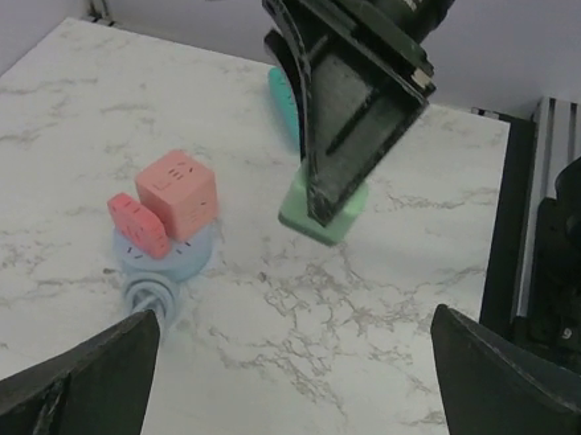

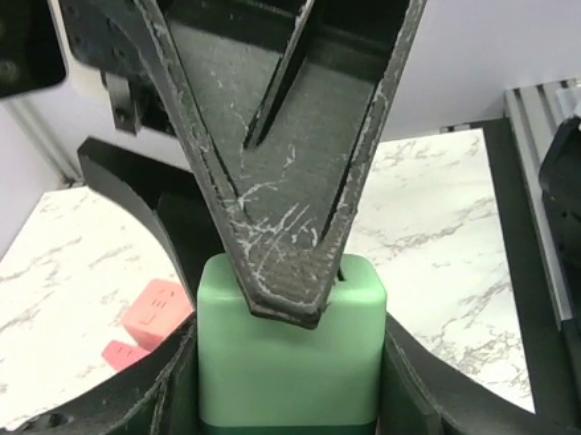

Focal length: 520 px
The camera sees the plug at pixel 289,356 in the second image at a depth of 10.5 centimeters.
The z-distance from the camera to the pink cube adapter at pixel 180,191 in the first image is 50.8 centimeters.
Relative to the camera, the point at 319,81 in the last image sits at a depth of 11.8 centimeters.
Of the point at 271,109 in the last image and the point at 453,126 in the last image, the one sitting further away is the point at 453,126 in the last image.
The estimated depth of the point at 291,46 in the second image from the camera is 11.2 centimeters.
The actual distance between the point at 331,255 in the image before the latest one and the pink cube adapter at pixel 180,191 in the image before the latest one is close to 17.7 centimeters.
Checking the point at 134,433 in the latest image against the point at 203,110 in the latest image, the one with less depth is the point at 134,433 in the latest image.
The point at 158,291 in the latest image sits 51.0 centimeters from the camera.
